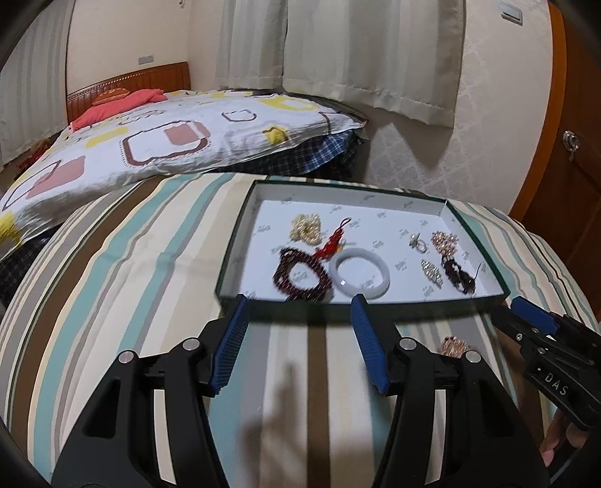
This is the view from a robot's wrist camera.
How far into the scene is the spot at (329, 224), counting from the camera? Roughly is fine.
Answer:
0.32 metres.
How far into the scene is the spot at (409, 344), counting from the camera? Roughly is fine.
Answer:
0.07 metres.
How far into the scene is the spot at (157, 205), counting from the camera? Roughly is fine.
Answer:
0.33 metres.
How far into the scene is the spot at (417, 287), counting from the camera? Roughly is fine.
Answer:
0.24 metres.
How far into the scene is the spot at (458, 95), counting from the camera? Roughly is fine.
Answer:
0.56 metres.
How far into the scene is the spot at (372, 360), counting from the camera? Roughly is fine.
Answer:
0.08 metres.
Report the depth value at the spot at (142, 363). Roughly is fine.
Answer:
0.06 metres.
